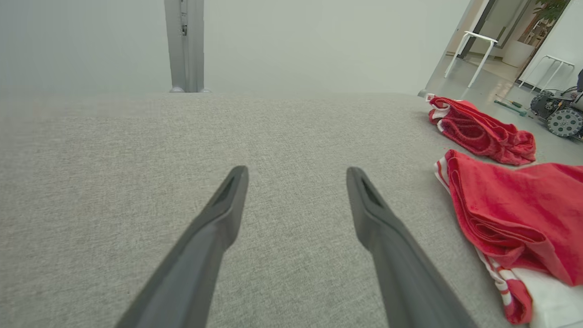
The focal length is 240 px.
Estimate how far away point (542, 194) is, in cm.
22.5
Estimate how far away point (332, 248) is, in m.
0.186
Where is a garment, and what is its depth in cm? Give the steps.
Position in the image: (491, 138)
Edge pixels: (433, 108), (534, 160)
Apparent size = √((534 − 433)² + (160 − 108)²) = 114 px
True size ≈ 17.6 cm
Depth = focal length × true size ÷ apparent size = 240 × 17.6 ÷ 114 = 37.1 cm
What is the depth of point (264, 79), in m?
0.712
